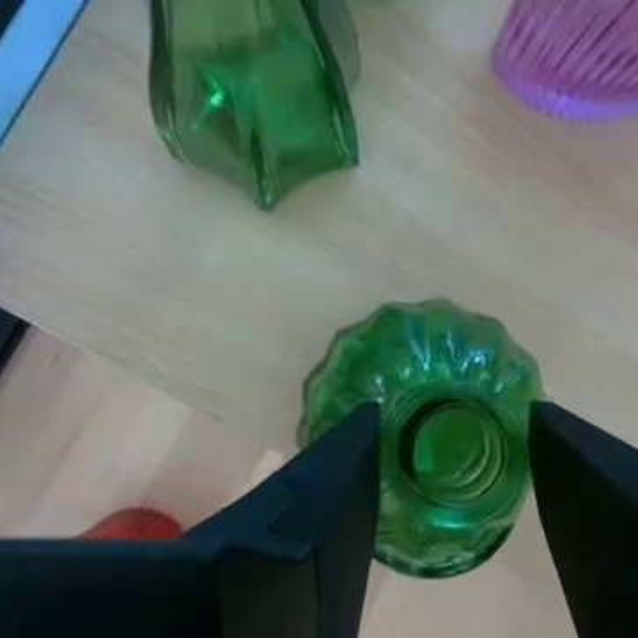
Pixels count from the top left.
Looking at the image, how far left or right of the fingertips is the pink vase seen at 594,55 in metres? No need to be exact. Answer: 0.04 metres to the right
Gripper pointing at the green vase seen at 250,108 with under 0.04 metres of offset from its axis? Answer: no
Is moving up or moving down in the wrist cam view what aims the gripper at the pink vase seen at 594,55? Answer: up
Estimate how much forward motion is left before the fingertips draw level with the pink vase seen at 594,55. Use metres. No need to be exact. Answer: approx. 0.07 metres
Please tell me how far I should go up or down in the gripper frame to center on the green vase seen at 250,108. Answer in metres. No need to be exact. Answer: 0.06 metres up
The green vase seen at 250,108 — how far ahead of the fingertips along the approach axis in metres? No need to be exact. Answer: approx. 0.07 metres
